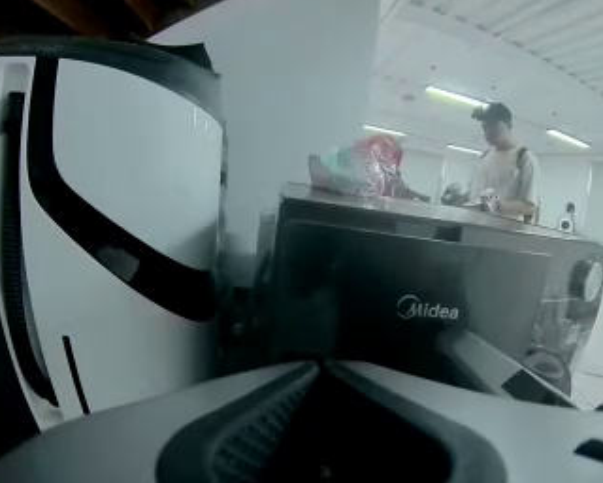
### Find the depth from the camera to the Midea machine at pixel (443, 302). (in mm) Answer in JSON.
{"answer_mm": 155}

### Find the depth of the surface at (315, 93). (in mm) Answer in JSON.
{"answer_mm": 1625}

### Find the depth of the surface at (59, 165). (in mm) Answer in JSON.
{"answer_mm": 348}

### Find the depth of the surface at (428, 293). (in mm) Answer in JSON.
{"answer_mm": 154}

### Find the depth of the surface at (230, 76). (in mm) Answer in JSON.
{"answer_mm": 1540}

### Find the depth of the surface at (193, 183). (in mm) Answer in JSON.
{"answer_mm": 485}

